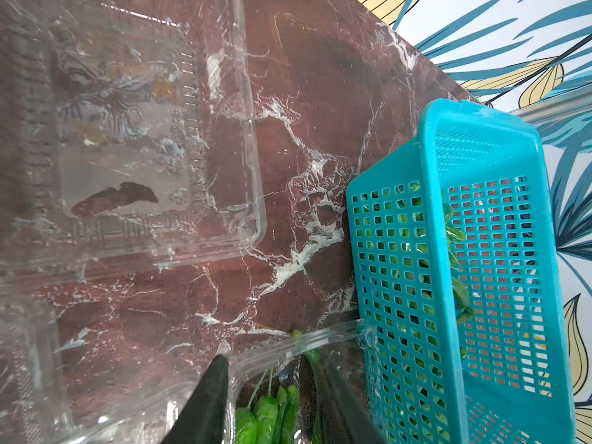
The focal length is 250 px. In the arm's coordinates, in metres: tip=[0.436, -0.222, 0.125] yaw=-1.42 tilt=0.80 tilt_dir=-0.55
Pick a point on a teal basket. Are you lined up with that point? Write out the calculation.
Teal basket: at (495, 399)
Where the gripper would land, going straight down: (192, 310)
Gap right in the image ~ 0.371 m
Gap up in the image ~ -0.137 m
Image right, in the arm's axes = (cos(yaw), sin(yaw)) = (cos(-1.42), sin(-1.42)) = (0.150, -0.989)
Image up, in the arm's axes = (-sin(yaw), cos(yaw)) = (0.989, 0.150)
Move = gap right * image right + gap up * image up = 0.371 * (0.150, -0.989) + (-0.137) * (0.989, 0.150) = (-0.080, -0.387) m
Target = tip + move = (0.436, -0.222) + (-0.080, -0.387) = (0.356, -0.609) m
Distance to move = sqrt((-0.080)**2 + (-0.387)**2) = 0.395 m
Lined up (within 0.02 m)? 0.395 >= 0.02, so no
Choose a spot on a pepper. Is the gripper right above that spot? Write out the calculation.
Pepper: at (292, 391)
Where the gripper would land, going straight down: (192, 310)
Gap right in the image ~ 0.082 m
Gap up in the image ~ -0.070 m
Image right, in the arm's axes = (cos(yaw), sin(yaw)) = (cos(-1.42), sin(-1.42)) = (0.150, -0.989)
Image up, in the arm's axes = (-sin(yaw), cos(yaw)) = (0.989, 0.150)
Move = gap right * image right + gap up * image up = 0.082 * (0.150, -0.989) + (-0.070) * (0.989, 0.150) = (-0.057, -0.092) m
Target = tip + move = (0.436, -0.222) + (-0.057, -0.092) = (0.379, -0.314) m
Distance to move = sqrt((-0.057)**2 + (-0.092)**2) = 0.108 m
Lined up (within 0.02 m)? 0.108 >= 0.02, so no
